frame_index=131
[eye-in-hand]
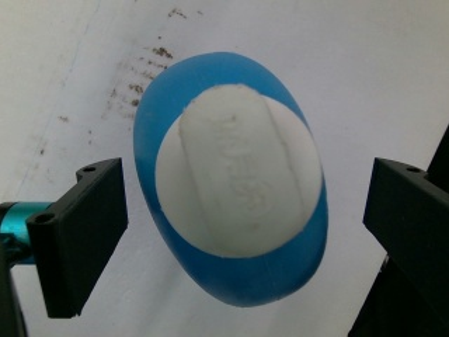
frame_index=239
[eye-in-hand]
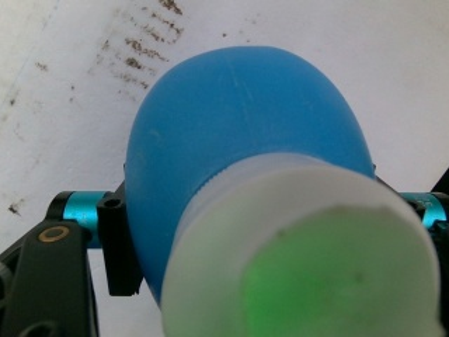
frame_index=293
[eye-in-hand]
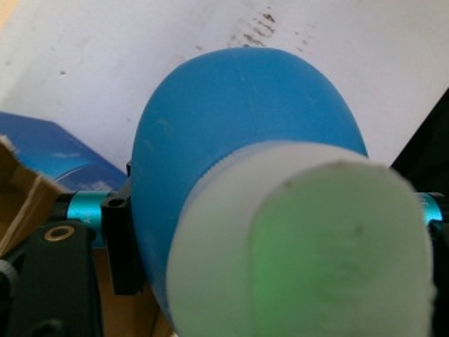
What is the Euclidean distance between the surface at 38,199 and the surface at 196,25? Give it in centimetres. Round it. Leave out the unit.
27
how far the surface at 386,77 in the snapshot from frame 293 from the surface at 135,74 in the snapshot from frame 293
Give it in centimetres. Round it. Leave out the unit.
32
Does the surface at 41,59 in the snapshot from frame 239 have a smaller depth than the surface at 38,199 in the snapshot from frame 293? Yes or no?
Yes.
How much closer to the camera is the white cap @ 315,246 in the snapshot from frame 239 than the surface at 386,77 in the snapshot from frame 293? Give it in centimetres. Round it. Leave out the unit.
34
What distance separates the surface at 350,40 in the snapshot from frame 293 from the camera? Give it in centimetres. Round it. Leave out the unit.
39
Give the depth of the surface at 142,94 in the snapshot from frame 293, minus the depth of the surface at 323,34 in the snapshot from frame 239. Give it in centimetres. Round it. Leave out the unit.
17
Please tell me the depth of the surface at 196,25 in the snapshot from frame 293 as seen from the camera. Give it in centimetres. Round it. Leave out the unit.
38
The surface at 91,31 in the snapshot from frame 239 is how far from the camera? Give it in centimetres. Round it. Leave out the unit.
20
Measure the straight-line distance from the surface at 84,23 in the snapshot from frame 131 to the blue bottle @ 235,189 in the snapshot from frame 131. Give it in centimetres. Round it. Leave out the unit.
25
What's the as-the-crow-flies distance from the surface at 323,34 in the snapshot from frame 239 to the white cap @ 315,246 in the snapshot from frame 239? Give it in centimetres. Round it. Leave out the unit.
20
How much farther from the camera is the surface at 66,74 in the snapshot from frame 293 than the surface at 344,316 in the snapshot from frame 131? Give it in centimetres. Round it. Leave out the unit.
12
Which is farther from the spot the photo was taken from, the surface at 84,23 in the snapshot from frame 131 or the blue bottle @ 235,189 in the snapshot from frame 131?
surface at 84,23 in the snapshot from frame 131
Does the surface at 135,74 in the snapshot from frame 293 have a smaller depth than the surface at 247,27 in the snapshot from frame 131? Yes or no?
No.
